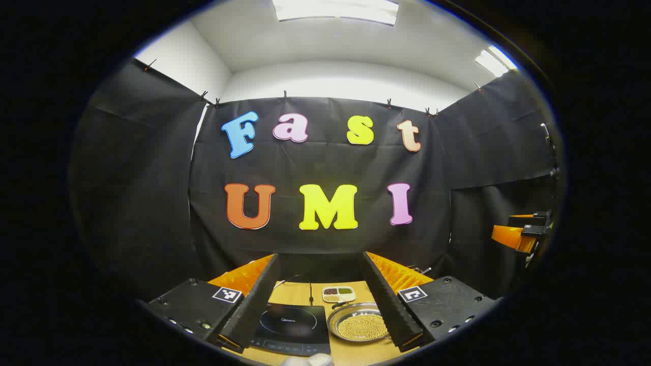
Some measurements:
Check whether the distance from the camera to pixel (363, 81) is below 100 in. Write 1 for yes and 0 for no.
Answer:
1
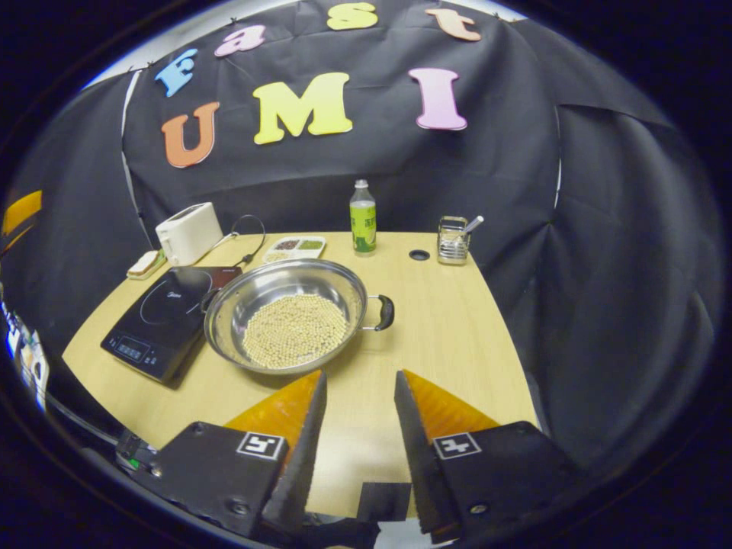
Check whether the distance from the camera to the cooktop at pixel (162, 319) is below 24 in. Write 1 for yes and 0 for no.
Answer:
1
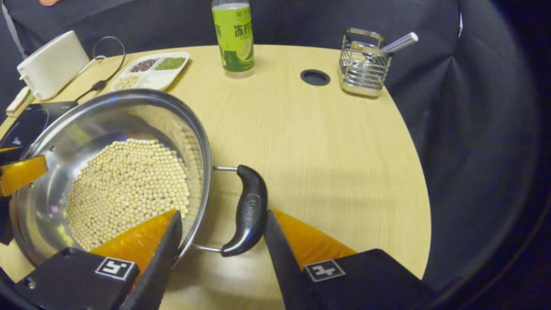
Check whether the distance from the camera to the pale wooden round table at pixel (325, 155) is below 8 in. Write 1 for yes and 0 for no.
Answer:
0
